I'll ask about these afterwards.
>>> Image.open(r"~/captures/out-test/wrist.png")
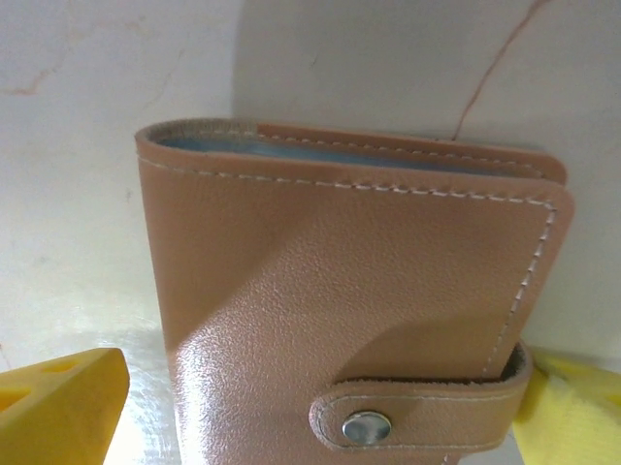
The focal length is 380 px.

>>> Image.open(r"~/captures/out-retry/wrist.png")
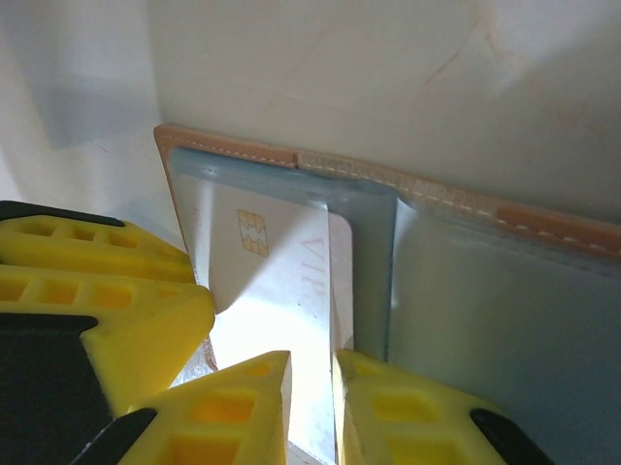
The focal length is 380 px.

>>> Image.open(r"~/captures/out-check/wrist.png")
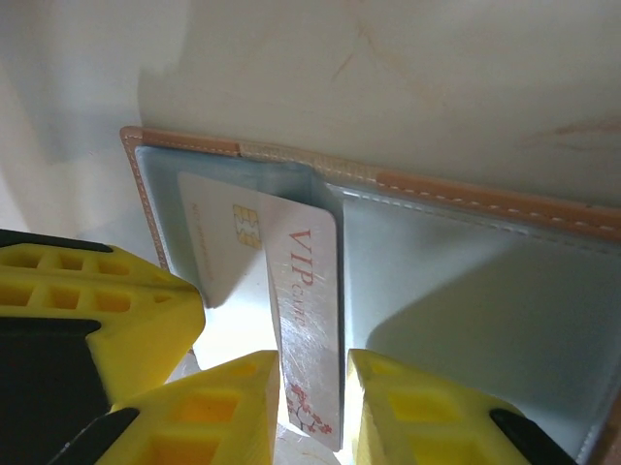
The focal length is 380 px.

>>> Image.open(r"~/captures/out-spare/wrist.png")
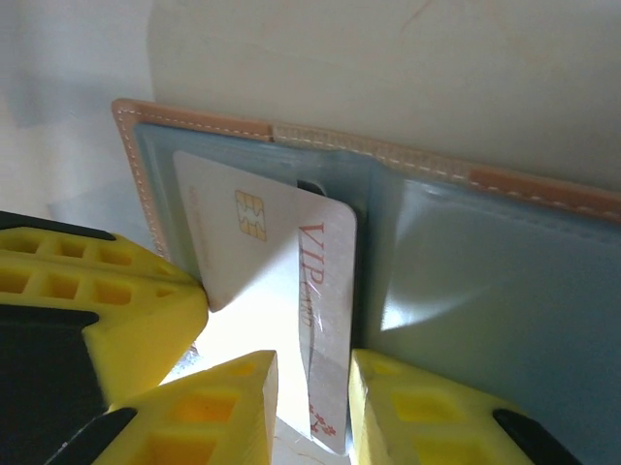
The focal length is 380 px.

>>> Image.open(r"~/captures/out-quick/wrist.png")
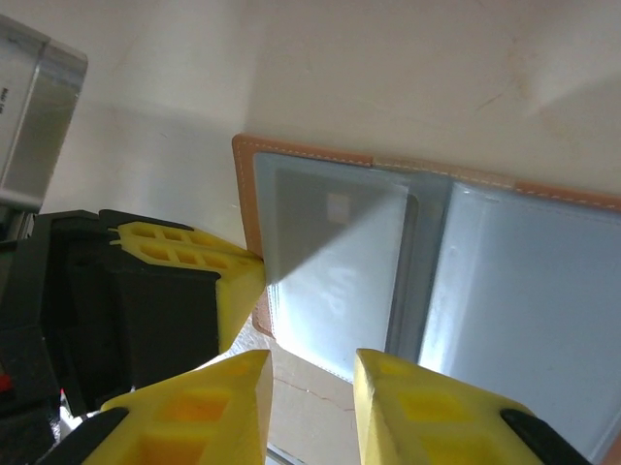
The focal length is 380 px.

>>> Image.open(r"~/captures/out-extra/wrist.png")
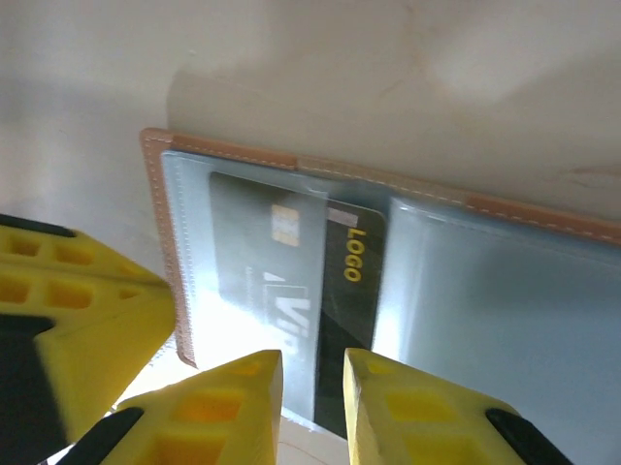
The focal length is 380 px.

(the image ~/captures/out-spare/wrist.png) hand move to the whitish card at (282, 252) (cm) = 0.7 left, then 2.9 up, then 0.7 forward
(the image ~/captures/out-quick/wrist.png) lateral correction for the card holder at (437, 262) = right
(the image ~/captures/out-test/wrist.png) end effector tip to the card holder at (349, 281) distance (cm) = 3.9
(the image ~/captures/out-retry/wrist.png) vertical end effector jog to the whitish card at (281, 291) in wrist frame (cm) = 1.6 up
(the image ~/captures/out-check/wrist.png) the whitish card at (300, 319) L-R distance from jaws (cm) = 0.4 left
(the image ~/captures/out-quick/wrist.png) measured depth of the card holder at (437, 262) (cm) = 12.2
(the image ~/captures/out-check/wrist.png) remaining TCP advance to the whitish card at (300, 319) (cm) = 1.4
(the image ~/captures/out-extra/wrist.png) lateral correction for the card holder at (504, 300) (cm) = 4.1 right
